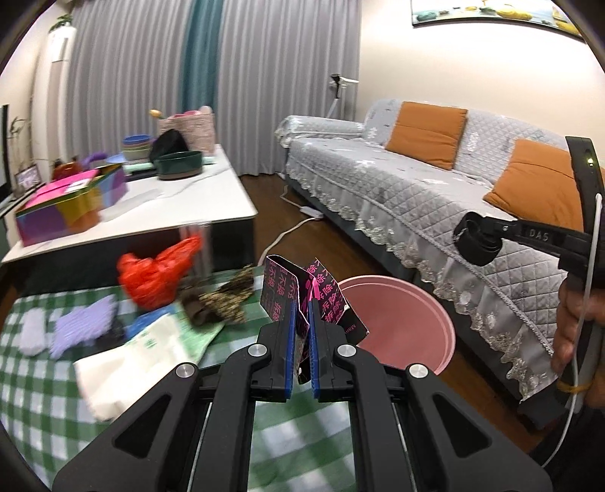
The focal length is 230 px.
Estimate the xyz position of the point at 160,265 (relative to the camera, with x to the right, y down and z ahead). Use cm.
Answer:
(-19.9, 2.6, 28.0)

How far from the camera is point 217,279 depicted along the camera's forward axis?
1.198ft

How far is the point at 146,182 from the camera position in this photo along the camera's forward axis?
0.52 metres

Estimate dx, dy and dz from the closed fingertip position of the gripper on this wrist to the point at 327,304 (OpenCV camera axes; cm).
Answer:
(1.5, 0.0, 0.9)

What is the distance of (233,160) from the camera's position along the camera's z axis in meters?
2.04

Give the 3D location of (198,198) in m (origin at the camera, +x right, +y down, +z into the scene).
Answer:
(-0.201, -0.093, 0.410)

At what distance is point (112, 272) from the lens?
292mm

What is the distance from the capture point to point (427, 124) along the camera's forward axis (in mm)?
1109

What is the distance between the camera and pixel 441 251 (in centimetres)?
59.1

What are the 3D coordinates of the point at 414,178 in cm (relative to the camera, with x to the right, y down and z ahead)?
(38.3, -23.5, 70.9)

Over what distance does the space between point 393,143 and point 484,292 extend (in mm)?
1180

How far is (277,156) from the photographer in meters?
2.17

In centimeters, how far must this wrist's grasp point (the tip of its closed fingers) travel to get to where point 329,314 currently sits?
1.9

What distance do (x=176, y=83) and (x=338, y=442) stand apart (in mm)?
2313

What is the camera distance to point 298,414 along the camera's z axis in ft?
0.64

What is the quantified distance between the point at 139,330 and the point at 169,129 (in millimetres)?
759

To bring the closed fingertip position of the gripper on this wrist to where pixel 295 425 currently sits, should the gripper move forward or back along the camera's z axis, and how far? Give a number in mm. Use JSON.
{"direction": "forward", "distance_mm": 52}

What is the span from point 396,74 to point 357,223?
5.124 ft

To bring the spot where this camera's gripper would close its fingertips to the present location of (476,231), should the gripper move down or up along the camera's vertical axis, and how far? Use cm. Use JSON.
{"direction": "up", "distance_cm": 5.1}

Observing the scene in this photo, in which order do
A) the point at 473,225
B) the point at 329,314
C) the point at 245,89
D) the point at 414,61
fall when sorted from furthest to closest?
the point at 245,89 > the point at 414,61 > the point at 473,225 > the point at 329,314

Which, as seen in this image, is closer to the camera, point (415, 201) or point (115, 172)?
point (115, 172)

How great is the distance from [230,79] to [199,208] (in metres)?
1.95

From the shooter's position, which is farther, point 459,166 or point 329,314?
point 459,166

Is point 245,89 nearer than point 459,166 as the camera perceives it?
No

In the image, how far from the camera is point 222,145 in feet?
6.28

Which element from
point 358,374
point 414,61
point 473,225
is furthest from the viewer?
point 414,61

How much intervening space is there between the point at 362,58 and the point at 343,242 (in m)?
2.09
